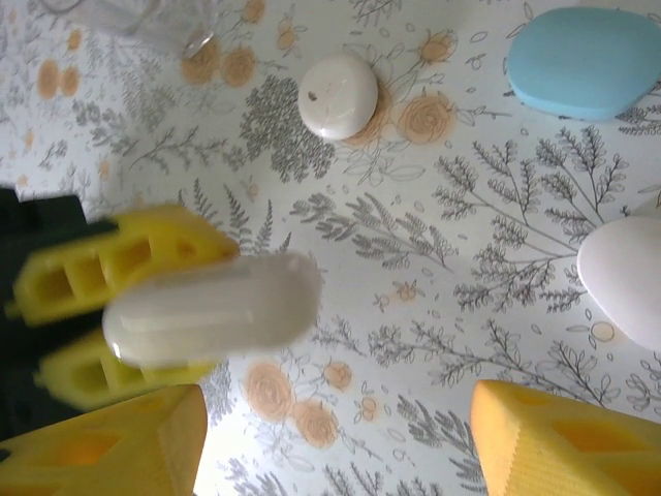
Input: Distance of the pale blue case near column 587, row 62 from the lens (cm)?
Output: 16.5 cm
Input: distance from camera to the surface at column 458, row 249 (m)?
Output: 0.217 m
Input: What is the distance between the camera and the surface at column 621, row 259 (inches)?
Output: 6.4 in
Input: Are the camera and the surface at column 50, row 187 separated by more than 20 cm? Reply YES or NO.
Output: YES
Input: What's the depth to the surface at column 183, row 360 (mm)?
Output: 104 mm
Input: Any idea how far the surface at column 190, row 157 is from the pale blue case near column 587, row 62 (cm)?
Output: 26.1 cm
